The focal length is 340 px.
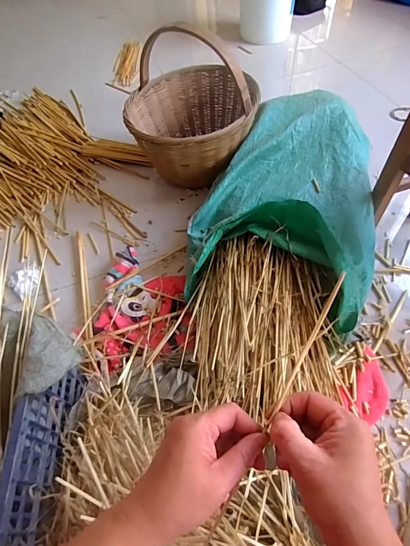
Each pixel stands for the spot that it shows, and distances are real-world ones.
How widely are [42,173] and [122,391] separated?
93.1cm

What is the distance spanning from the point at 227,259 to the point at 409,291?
1.619ft

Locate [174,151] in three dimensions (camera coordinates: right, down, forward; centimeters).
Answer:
(-8.7, -34.2, 95.1)

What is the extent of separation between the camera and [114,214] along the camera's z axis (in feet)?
3.723

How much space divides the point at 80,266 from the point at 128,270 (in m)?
0.160

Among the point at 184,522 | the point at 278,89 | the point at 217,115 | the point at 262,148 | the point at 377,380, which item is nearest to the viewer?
the point at 184,522

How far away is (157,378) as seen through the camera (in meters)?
0.730

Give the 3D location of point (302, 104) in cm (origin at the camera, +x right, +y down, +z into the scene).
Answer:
(31.3, -53.7, 107.8)

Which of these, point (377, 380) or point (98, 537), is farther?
point (377, 380)

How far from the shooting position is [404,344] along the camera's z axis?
808 millimetres

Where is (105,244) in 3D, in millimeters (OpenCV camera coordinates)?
(-312, -89, 1058)

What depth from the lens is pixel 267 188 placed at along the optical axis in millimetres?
915

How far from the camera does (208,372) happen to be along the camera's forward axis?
707 millimetres

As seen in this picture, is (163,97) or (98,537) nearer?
(98,537)

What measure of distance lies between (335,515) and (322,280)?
1.938 feet

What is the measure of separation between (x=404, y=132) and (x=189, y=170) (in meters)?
0.563

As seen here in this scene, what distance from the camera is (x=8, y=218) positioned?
1.150 m

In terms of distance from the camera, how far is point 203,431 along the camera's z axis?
0.273 m

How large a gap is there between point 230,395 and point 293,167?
2.141 feet

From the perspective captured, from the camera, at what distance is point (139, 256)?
101.0 centimetres

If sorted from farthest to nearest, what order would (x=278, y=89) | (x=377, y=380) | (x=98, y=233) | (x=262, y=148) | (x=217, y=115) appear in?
(x=278, y=89), (x=217, y=115), (x=98, y=233), (x=262, y=148), (x=377, y=380)

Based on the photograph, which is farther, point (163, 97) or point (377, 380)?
point (163, 97)

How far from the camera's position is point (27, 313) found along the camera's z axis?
1.938 feet
